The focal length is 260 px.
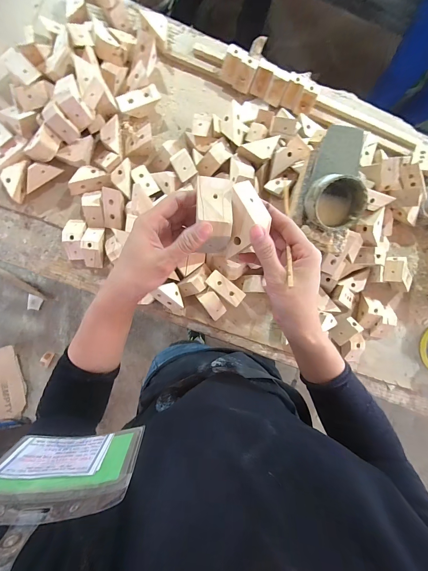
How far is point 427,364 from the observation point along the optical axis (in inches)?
24.88

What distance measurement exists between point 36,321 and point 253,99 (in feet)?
4.60

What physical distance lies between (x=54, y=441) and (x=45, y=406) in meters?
0.14

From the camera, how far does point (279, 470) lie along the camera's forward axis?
8.35 inches

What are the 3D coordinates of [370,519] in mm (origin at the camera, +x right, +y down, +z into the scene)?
(113, 168, 190)

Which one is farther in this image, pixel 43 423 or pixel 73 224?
pixel 73 224

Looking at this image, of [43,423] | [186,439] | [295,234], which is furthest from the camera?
[43,423]

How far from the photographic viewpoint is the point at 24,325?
1326 mm

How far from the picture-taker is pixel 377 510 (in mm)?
196

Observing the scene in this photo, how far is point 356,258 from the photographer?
1.910 ft

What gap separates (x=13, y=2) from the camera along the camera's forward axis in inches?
23.08

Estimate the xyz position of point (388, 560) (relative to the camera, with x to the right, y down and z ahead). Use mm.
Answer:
(113, 179, 171)

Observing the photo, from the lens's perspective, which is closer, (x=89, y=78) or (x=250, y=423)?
(x=250, y=423)

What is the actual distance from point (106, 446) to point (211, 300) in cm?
36.7

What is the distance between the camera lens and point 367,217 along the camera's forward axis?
1.787 ft

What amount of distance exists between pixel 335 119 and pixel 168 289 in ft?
1.85

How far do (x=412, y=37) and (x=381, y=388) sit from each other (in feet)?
4.57

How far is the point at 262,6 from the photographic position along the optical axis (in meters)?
1.16

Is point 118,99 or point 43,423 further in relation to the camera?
point 118,99

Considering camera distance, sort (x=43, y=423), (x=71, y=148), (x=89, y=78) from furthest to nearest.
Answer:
(x=71, y=148) > (x=89, y=78) > (x=43, y=423)

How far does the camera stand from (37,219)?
563 mm

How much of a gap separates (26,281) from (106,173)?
1.11 m

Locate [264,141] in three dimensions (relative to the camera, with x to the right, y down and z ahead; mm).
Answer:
(100, -284, 518)
